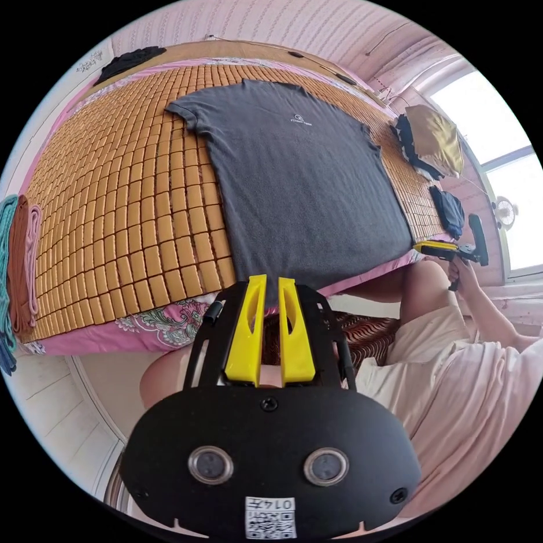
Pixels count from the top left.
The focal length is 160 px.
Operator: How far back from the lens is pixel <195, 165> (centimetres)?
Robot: 29.0 centimetres
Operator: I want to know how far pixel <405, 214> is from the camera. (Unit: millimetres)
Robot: 482 millimetres
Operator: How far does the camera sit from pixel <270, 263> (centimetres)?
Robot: 30.5 centimetres
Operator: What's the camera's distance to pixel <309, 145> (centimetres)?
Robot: 38.9 centimetres
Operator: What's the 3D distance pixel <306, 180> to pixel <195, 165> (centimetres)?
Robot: 26.3 centimetres
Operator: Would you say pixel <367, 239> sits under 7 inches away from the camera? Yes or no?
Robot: no
